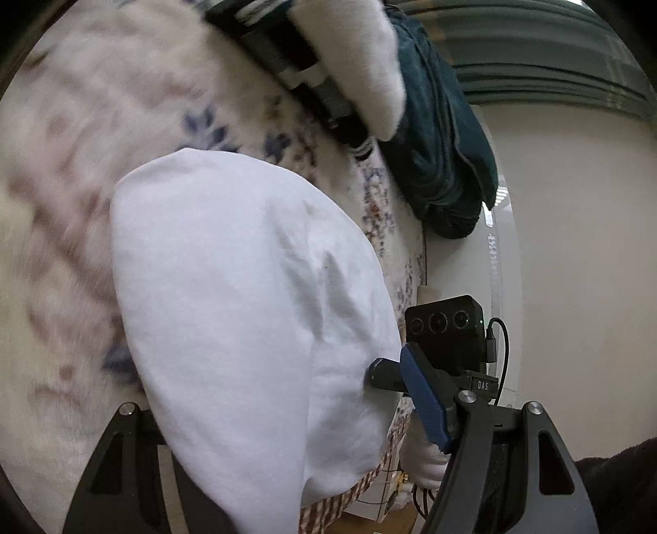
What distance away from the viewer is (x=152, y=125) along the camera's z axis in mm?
116

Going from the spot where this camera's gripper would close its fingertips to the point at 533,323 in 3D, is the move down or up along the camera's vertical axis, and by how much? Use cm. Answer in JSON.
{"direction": "down", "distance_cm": 17.2}

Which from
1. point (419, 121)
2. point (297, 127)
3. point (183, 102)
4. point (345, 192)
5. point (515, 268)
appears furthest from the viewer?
point (515, 268)

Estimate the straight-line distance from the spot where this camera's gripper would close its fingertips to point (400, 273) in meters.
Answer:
0.520

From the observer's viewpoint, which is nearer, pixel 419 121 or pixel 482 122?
pixel 419 121

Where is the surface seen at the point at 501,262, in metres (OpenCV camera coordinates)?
(0.706, -0.046, 0.899)

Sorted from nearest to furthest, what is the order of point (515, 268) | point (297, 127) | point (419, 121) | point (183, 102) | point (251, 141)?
point (183, 102), point (251, 141), point (297, 127), point (419, 121), point (515, 268)

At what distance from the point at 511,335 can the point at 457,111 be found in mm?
852

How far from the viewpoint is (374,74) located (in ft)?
0.733

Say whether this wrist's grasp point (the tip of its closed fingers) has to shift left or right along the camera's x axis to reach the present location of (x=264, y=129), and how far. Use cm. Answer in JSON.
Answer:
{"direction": "left", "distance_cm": 7.0}

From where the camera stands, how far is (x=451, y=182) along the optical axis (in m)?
0.568

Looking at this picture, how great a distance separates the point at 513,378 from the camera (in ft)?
2.556

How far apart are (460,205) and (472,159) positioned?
0.208 meters

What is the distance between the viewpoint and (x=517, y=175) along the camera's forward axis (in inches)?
36.63

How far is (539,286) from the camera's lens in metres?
0.804

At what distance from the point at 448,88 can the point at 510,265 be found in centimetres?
73.5

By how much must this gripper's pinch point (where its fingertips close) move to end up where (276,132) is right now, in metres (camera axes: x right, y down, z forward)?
(-0.062, -0.185, 0.106)

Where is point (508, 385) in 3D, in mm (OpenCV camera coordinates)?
(719, 464, 783)

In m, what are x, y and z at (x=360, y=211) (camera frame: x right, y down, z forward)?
(0.045, -0.105, 0.424)

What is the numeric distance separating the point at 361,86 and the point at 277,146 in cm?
12.4

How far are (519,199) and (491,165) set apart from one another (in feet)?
1.724

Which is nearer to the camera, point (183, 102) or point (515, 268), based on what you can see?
point (183, 102)

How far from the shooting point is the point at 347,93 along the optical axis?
0.808ft

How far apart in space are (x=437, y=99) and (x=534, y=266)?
2.592ft

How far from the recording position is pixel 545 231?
0.829 metres

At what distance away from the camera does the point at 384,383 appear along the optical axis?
0.151 m

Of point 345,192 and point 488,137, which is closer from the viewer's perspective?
point 345,192
